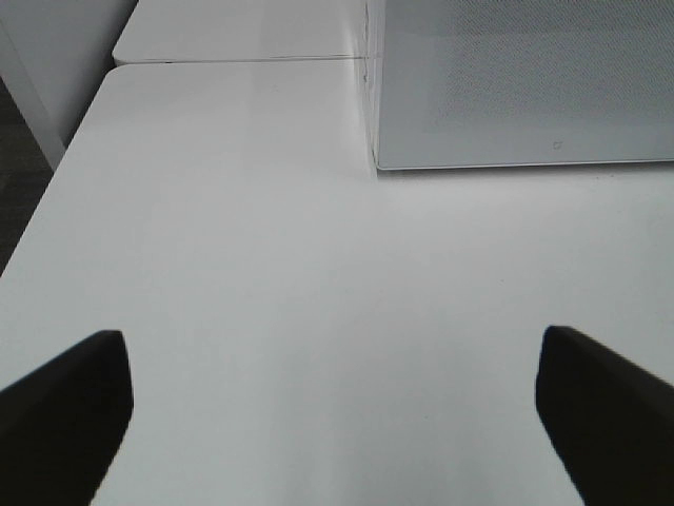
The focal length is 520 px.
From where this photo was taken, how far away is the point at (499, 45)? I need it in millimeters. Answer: 361 mm
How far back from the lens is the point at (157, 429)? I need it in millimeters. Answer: 325 mm
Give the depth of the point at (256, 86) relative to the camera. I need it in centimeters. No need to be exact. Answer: 58 cm
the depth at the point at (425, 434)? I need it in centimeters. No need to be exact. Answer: 32 cm
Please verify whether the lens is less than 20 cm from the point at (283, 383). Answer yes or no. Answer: No
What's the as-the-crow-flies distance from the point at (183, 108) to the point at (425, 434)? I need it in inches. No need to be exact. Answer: 16 in
